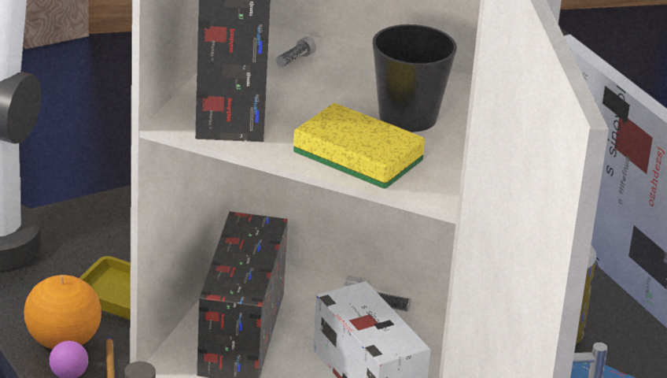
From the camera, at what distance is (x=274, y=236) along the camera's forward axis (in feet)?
7.030

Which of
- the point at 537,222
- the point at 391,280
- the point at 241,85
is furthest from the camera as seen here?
the point at 391,280

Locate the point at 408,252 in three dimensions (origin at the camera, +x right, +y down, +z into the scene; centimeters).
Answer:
(8.2, 6.9, 220.6)

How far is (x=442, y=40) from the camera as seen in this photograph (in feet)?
6.450

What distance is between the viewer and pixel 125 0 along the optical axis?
456.9 centimetres

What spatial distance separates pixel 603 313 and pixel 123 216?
565 mm

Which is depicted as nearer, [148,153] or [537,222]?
[537,222]

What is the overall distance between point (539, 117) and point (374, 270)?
72.0 centimetres

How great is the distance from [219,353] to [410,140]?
1.100 ft

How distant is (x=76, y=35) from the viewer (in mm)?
4559

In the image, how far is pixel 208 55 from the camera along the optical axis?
187.8 cm

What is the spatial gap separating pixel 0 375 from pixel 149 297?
1.526m

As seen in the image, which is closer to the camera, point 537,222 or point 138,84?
point 537,222

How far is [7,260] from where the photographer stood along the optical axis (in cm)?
223.5

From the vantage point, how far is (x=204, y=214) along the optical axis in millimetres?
2158

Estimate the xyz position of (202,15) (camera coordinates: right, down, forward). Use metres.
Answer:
(-0.120, -0.159, 1.855)

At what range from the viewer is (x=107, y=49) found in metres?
4.538
